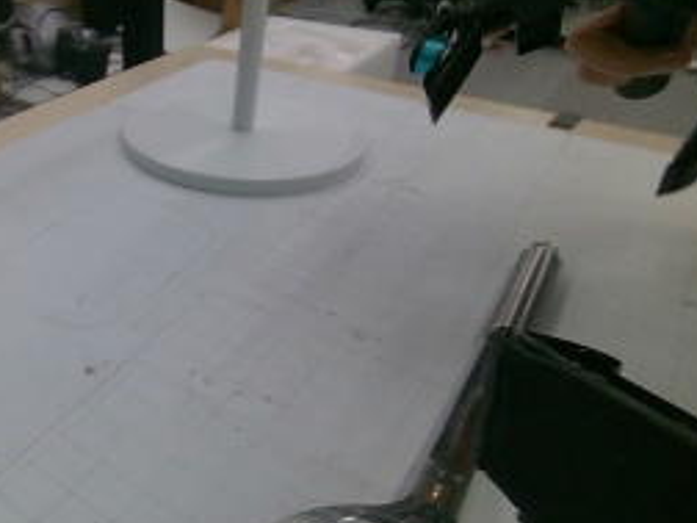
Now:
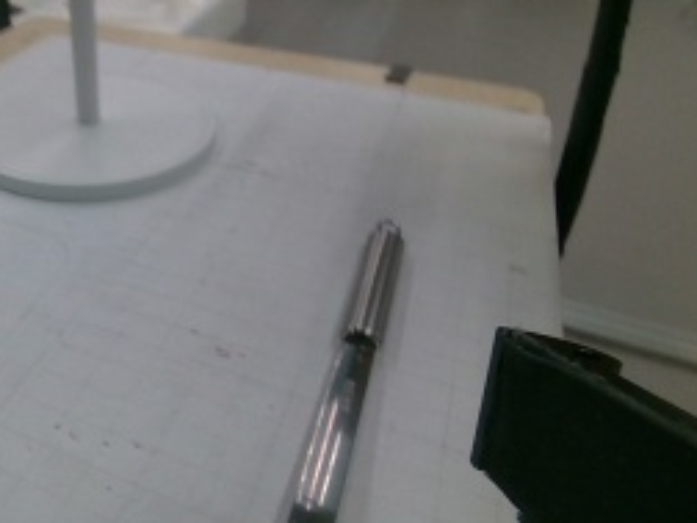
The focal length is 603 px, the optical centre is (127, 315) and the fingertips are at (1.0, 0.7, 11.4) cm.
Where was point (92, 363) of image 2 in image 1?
[230, 326]
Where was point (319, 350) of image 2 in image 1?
[460, 346]
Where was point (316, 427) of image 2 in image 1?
[450, 409]
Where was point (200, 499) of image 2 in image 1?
[326, 453]
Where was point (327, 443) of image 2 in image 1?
[462, 423]
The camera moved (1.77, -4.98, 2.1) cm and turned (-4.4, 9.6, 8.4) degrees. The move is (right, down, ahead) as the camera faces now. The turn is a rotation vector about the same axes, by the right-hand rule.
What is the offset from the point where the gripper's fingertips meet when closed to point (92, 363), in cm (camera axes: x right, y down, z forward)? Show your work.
In image 1: (230, 326)
Lens distortion: small
Without the rotation = (230, 326) rotated by (4.4, -9.6, -8.4) degrees = (126, 272)
Parallax in y = 272 - 363 = -91 px
Pixels from centre = 272 - 315 = -43 px
Depth = (focal length × move down - pixels from centre × move ahead) / parallax = (603 × (-4.98) - (-43) × 2.1) / (-91) = (-3002.94 - (-90.3)) / (-91) = -2912.64 / (-91) = 32.0 cm
Right of the camera = (x - centre x) × depth / focal length = (92 - 127) × 32.0 / 603 = -1.9 cm
Down from the camera = (y - centre y) × depth / focal length = (363 - 315) × 32.0 / 603 = 2.5 cm
From the fingertips = (right, down, depth) - fingertips = (-1.9, 2.5, 32.0) - (1.0, 0.7, 11.4) = (-2.9, 1.8, 20.6) cm
Between the fingers? no
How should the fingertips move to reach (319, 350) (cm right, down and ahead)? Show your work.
In image 1: (460, 346)
Lens distortion: small
Without the rotation = (460, 346) rotated by (4.4, -9.6, -8.4) degrees = (337, 261)
Parallax in y = 261 - 350 = -89 px
Pixels from centre = 261 - 315 = -54 px
Depth = (focal length × move down - pixels from centre × move ahead) / parallax = (603 × (-4.98) - (-54) × 2.1) / (-89) = (-3002.94 - (-113.4)) / (-89) = -2889.54 / (-89) = 32.5 cm
Right of the camera = (x - centre x) × depth / focal length = (319 - 127) × 32.5 / 603 = 10.3 cm
Down from the camera = (y - centre y) × depth / focal length = (350 - 315) × 32.5 / 603 = 1.9 cm
From the fingertips = (right, down, depth) - fingertips = (10.3, 1.9, 32.5) - (1.0, 0.7, 11.4) = (9.3, 1.2, 21.1) cm
Between the fingers? no
